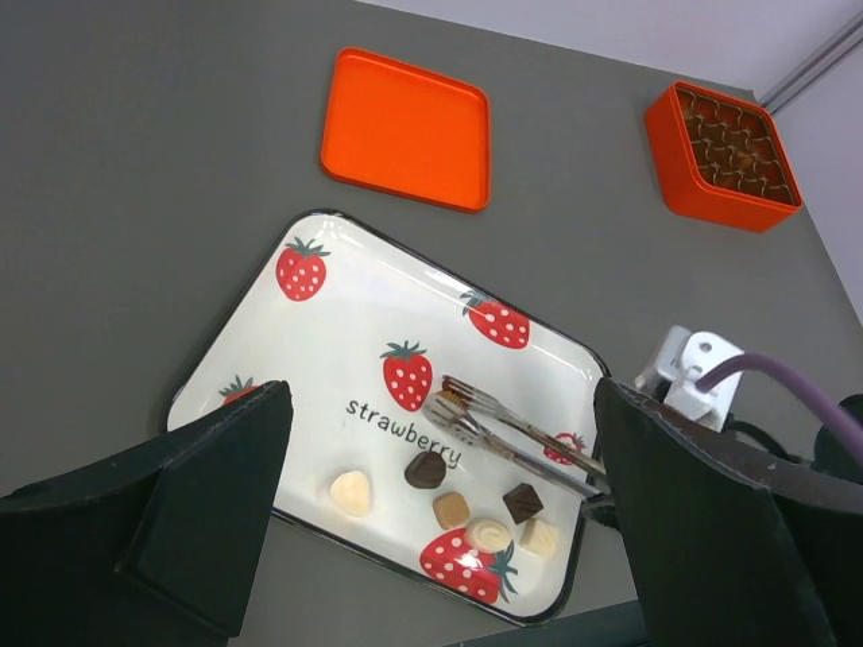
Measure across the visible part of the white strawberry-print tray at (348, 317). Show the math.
Actual span ≈ 26.2 cm
Edges: (345, 544), (483, 292)
Span in pixels = √((483 - 345)² + (544 - 292)²) = 287 px
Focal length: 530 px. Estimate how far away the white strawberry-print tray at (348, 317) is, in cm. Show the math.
Depth = focal length × actual span / span in pixels = 530 × 26.2 / 287 = 48.4 cm
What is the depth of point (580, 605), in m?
0.447
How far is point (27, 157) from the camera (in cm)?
43.4
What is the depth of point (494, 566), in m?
0.431
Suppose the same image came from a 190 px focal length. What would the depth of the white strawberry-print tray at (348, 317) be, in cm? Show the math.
Depth = focal length × actual span / span in pixels = 190 × 26.2 / 287 = 17.3 cm
